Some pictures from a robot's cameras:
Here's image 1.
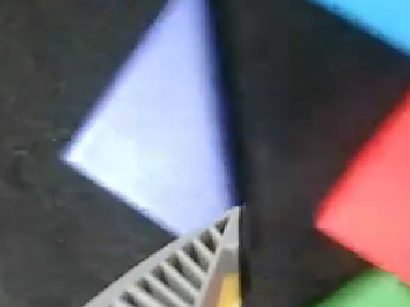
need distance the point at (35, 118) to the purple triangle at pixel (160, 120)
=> 0.03 m
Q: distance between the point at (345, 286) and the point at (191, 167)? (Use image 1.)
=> 0.05 m
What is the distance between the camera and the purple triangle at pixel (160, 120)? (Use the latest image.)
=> 0.13 m
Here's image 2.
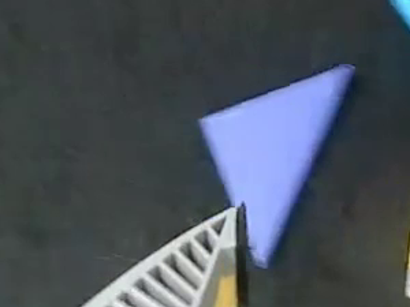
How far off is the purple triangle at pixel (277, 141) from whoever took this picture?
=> 0.18 m
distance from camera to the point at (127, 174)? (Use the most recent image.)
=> 0.20 m
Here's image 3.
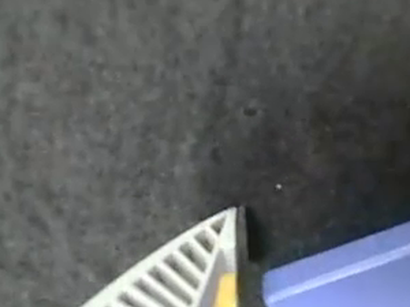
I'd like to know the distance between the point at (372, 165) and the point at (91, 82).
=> 0.05 m
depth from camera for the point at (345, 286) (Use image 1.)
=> 0.15 m
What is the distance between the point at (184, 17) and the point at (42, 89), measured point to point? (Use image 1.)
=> 0.04 m
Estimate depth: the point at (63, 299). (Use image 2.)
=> 0.21 m
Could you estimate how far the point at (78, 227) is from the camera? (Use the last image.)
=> 0.11 m
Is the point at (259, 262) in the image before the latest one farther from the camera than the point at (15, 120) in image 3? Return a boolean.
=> true
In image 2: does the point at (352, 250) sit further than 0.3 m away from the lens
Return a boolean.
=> false
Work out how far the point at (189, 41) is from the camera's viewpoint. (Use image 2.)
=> 0.19 m
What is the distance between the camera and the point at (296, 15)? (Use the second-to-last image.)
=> 0.19 m
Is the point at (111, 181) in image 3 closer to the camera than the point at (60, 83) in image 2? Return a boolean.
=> true
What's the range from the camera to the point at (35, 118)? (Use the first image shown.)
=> 0.14 m
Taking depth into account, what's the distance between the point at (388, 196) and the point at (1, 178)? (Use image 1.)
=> 0.09 m
